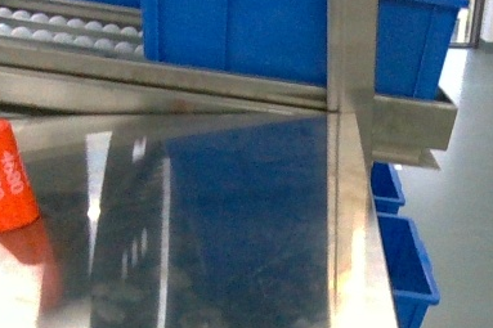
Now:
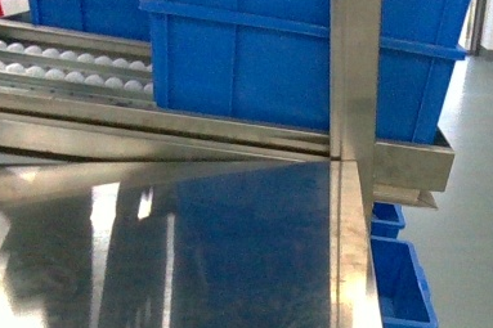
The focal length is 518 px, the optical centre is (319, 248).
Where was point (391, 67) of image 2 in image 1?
[391, 16]
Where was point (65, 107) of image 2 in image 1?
[50, 59]
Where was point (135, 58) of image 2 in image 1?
[127, 24]
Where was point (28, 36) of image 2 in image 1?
[17, 3]
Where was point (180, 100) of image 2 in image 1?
[171, 53]
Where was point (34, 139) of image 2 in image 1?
[17, 90]
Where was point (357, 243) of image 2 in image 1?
[355, 181]
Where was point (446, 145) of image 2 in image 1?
[448, 102]
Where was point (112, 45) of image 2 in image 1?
[103, 12]
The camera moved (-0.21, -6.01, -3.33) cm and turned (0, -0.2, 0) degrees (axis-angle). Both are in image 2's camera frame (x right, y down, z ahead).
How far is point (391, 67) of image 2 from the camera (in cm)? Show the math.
In image 1: (391, 16)
Lens distortion: small
Corrected for the turn = (391, 16) rotated by (0, 0.2, 0) degrees = (393, 16)
Shift in y = 16 - 67 = -51 px
Pixels from centre = 16 - 248 = -232 px
Depth = (focal length × move down - pixels from centre × move ahead) / shift = (518 × (-6.01) - (-232) × (-3.33)) / (-51) = (-3113.18 - 772.56) / (-51) = -3885.74 / (-51) = 76.2 cm
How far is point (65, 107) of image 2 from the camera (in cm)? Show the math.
In image 1: (50, 59)
Lens distortion: small
Corrected for the turn = (50, 59) rotated by (0, 0.2, 0) degrees = (52, 59)
Shift in y = 59 - 107 = -48 px
Pixels from centre = 59 - 248 = -189 px
Depth = (focal length × move down - pixels from centre × move ahead) / shift = (518 × (-6.01) - (-189) × (-3.33)) / (-48) = (-3113.18 - 629.37) / (-48) = -3742.55 / (-48) = 78.0 cm
